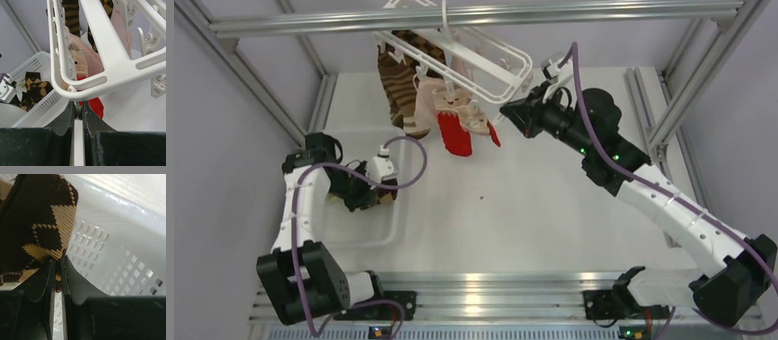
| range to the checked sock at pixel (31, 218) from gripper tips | 41 mm |
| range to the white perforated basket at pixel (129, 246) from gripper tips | 150 mm |
